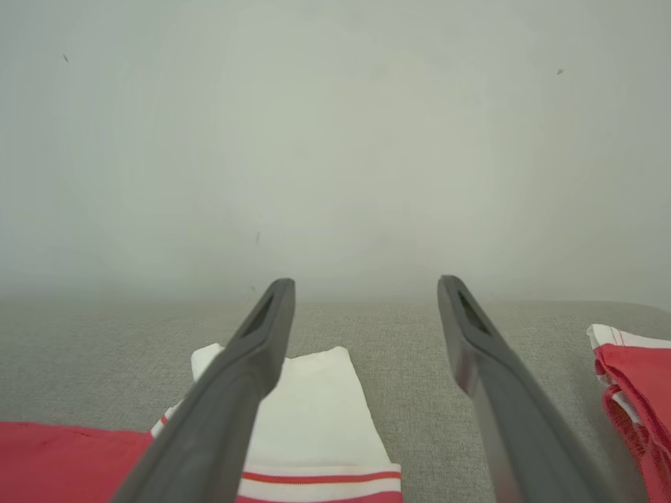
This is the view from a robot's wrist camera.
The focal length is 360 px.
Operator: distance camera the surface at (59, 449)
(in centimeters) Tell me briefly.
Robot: The surface at (59, 449) sits 24.4 cm from the camera.
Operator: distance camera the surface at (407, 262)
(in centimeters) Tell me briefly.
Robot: The surface at (407, 262) sits 52.2 cm from the camera.
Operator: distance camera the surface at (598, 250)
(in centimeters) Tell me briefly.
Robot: The surface at (598, 250) sits 46.4 cm from the camera.
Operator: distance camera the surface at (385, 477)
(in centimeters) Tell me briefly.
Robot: The surface at (385, 477) sits 20.5 cm from the camera.
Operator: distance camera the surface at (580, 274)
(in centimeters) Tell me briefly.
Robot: The surface at (580, 274) sits 48.7 cm from the camera.
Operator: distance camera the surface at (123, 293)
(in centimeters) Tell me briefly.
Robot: The surface at (123, 293) sits 63.6 cm from the camera.
